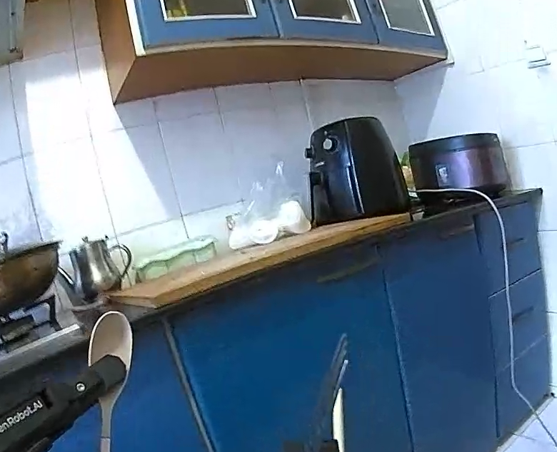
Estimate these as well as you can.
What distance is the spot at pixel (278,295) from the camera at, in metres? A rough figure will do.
The depth is 0.78 metres.

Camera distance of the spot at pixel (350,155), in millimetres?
The depth is 1141 millimetres.

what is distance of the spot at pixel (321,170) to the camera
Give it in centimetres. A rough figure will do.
Looks like 119 centimetres.

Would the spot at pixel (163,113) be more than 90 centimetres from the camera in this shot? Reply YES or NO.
YES

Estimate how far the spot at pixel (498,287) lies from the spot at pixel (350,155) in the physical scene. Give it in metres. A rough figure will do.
Approximately 0.56 metres.

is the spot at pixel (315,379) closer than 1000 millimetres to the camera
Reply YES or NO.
YES

